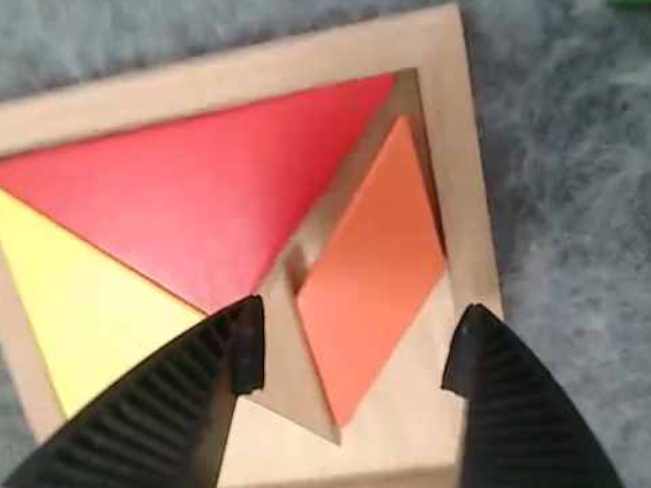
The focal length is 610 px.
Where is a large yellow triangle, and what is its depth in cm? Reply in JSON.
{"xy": [76, 301], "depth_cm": 14.6}
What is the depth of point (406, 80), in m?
0.12
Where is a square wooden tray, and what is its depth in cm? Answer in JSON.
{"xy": [197, 77], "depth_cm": 12.9}
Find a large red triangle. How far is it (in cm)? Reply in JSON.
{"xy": [210, 212], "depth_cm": 13.6}
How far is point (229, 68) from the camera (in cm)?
12.7
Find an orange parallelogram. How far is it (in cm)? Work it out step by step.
Position in the image: (374, 272)
Edge pixels: (326, 244), (424, 301)
Span in the image = sqrt((424 - 326)^2 + (301 - 244)^2) = 113 px
True span: about 2.6 cm
Depth = focal length * true span / span in the image = 610 * 2.6 / 113 = 14.0 cm
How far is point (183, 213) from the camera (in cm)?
13.7
